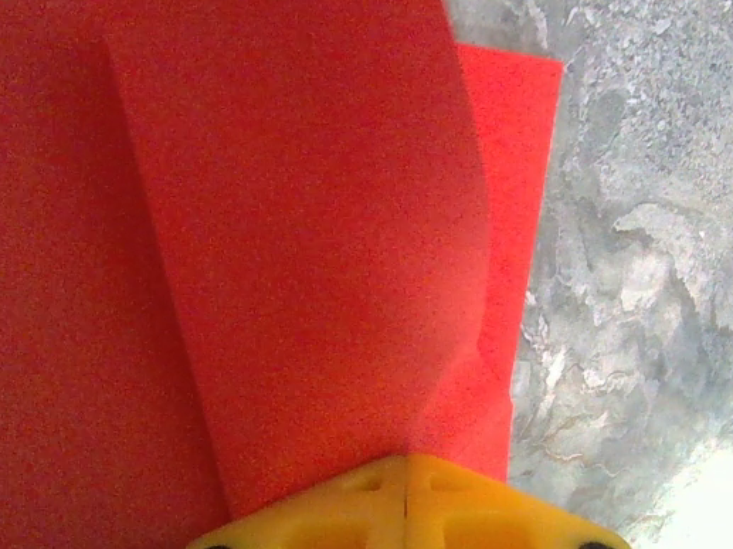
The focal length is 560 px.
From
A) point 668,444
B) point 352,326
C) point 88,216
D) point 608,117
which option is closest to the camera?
point 88,216

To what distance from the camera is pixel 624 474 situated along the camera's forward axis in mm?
166

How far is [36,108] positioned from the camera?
0.049 metres

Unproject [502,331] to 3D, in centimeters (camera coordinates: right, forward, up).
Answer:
(2.5, 9.9, -1.0)

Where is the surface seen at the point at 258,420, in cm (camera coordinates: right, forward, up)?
(-1.4, 7.1, -1.9)

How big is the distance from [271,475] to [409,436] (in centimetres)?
2.4

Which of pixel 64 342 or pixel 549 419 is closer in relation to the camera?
pixel 64 342

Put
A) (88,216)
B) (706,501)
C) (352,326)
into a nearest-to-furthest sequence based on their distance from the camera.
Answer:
(88,216), (352,326), (706,501)

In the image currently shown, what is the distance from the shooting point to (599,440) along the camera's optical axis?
0.145 m

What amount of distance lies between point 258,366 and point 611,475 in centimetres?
13.3

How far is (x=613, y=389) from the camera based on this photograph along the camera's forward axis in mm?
141

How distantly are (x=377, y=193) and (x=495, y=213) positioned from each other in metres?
0.027

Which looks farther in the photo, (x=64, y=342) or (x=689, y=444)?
(x=689, y=444)

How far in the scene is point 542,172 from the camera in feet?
0.307

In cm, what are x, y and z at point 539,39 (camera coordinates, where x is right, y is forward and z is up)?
(2.7, 8.4, 3.6)

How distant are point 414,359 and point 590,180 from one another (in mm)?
52

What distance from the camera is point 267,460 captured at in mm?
73

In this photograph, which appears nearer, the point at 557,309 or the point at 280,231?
the point at 280,231

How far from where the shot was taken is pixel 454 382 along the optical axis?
0.094m

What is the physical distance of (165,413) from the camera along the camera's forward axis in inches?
2.52

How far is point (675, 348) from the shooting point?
0.531 ft

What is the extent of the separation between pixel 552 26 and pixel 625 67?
2.5 centimetres

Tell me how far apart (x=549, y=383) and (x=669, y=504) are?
0.137 meters
